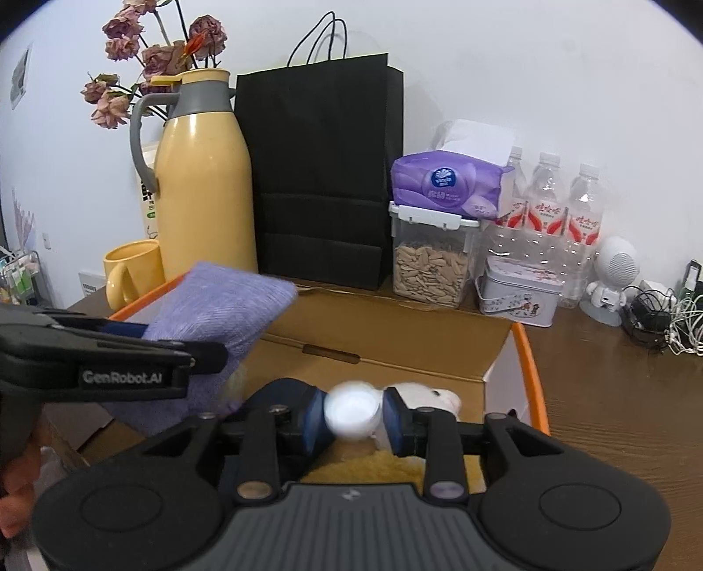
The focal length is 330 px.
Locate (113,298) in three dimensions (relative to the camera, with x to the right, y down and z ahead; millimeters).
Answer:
(-302, -24, 331)

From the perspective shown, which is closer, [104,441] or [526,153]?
[104,441]

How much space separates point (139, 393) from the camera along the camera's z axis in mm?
106

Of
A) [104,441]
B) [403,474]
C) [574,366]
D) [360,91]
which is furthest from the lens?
[360,91]

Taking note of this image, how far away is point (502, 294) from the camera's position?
1.259 ft

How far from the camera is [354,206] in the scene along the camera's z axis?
41.8 cm

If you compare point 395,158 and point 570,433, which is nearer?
point 570,433

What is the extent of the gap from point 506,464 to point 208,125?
42.0 cm

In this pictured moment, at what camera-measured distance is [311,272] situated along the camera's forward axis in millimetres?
486

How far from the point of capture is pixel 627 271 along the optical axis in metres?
0.359

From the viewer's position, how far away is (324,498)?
5.4 centimetres

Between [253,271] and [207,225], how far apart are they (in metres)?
0.100

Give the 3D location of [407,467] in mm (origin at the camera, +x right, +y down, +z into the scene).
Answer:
(27, 73, 146)

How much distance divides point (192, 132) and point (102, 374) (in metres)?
0.339

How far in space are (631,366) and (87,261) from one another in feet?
4.946

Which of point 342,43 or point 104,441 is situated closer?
point 104,441

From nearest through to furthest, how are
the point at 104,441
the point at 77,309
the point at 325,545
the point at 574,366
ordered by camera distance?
the point at 325,545 < the point at 104,441 < the point at 574,366 < the point at 77,309

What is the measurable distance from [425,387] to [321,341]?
0.137 meters

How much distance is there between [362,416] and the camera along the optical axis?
13.4 centimetres

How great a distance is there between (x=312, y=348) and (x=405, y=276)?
0.173 m

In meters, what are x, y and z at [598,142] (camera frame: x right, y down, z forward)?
(0.378, -0.269, 0.341)

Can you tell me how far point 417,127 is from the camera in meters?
0.438

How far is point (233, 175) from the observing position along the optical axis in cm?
35.4
